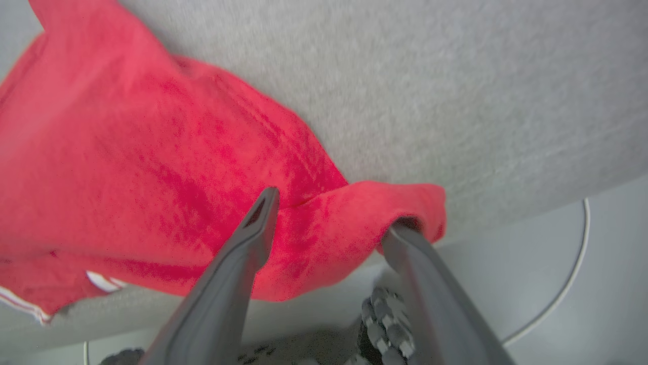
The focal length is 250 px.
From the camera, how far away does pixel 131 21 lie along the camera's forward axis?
0.14m

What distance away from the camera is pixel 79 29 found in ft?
0.47

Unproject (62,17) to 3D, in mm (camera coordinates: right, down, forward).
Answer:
(-167, -104, 146)

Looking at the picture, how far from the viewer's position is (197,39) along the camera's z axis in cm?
14.4

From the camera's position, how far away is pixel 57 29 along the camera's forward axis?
0.483 feet

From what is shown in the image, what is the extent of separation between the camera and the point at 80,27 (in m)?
0.14

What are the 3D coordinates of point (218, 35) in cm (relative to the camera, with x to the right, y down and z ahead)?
(-6.1, -8.5, 14.3)

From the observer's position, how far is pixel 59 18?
14.6 centimetres

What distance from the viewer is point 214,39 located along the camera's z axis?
143 millimetres

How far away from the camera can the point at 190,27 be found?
0.14 m

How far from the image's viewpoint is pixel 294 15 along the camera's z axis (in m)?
0.13
